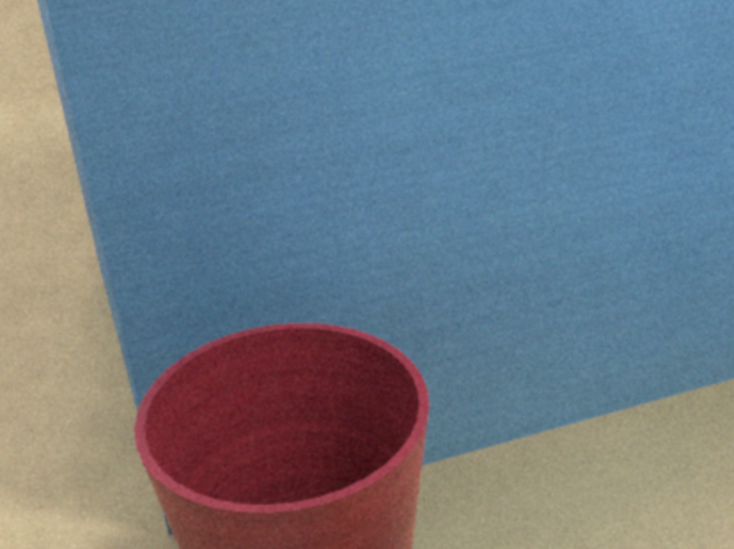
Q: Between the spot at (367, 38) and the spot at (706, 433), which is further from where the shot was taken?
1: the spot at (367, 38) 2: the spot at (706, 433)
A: 2: the spot at (706, 433)
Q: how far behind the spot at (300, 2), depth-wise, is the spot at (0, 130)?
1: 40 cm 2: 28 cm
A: 1: 40 cm
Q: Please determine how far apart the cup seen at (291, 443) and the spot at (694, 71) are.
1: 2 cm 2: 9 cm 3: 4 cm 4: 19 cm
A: 4: 19 cm
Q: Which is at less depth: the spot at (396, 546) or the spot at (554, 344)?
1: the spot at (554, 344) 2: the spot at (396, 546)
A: 2: the spot at (396, 546)
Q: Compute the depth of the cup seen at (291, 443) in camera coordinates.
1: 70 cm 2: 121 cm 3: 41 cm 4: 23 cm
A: 3: 41 cm
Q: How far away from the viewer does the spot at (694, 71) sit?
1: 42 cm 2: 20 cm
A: 1: 42 cm
